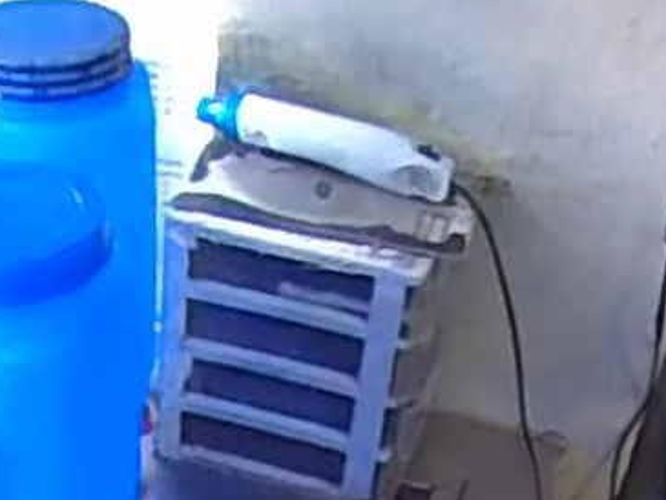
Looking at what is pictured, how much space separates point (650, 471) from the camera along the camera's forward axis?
3.914ft

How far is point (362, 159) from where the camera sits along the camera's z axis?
104.1 centimetres

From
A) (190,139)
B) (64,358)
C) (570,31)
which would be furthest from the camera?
(190,139)

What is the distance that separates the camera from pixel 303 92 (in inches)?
41.07

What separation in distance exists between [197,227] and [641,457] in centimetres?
48.6

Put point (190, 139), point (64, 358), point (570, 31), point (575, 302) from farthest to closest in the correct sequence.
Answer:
1. point (190, 139)
2. point (575, 302)
3. point (570, 31)
4. point (64, 358)

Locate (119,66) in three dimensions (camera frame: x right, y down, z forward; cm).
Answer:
(-14.0, -12.0, 83.3)

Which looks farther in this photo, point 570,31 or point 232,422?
point 232,422

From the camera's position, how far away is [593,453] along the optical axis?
1158mm

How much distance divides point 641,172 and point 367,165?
21.9 cm

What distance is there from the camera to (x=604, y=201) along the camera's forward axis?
1.024 m

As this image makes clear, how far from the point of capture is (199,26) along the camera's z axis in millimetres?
1081

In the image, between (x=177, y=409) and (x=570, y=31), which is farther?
(x=177, y=409)

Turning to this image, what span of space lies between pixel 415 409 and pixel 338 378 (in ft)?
0.226

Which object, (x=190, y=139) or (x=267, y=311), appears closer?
(x=267, y=311)

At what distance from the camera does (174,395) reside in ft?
3.532

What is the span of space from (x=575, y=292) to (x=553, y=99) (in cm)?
17.0

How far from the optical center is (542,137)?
1014mm

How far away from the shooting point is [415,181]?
3.379ft

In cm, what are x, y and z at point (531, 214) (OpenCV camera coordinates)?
(16.3, -2.9, 103.9)

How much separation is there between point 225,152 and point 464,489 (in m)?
0.368

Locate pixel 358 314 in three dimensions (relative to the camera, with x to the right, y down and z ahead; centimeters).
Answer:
(2.0, 5.1, 99.6)

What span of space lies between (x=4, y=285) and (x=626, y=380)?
664 millimetres
